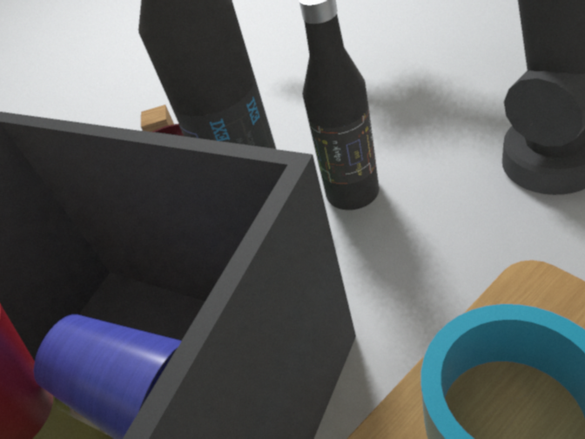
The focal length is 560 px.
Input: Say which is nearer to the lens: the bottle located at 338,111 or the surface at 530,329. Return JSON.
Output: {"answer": "surface at 530,329"}
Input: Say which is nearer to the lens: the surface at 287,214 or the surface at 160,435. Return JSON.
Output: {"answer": "surface at 160,435"}
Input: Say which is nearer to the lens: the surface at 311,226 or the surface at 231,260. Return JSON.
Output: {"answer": "surface at 231,260"}
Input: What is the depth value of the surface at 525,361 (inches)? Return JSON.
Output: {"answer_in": 13.6}
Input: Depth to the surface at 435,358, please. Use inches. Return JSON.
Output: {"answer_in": 12.2}
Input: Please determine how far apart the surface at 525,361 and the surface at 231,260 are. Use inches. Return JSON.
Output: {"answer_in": 7.4}
